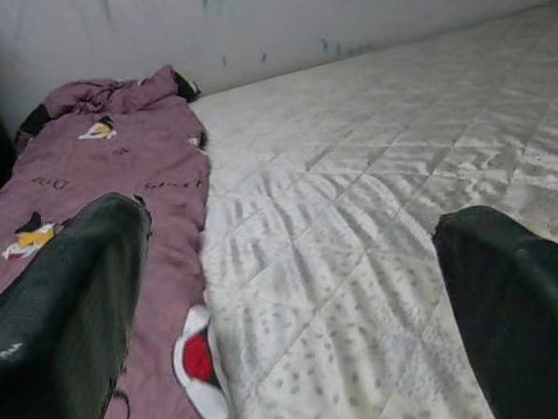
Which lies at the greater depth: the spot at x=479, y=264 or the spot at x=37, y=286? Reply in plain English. It's the spot at x=479, y=264.
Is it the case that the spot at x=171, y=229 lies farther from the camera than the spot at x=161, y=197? No
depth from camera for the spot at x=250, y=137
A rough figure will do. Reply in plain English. Depth: 0.92 m.
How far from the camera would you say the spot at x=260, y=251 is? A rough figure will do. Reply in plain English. It's about 0.55 m away.
